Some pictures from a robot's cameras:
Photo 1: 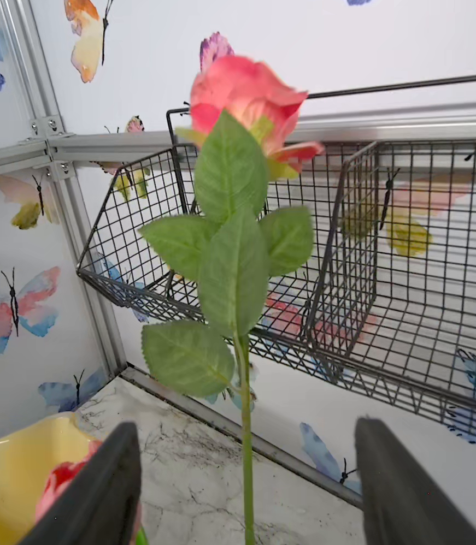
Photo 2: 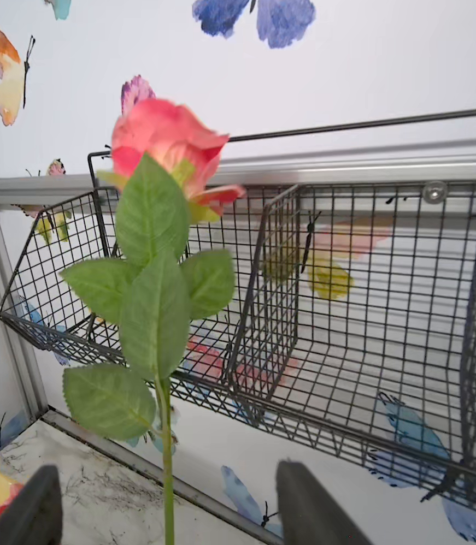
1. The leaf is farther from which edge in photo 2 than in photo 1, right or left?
right
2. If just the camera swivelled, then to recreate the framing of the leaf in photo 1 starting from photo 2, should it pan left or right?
left
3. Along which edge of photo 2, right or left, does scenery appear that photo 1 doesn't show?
right
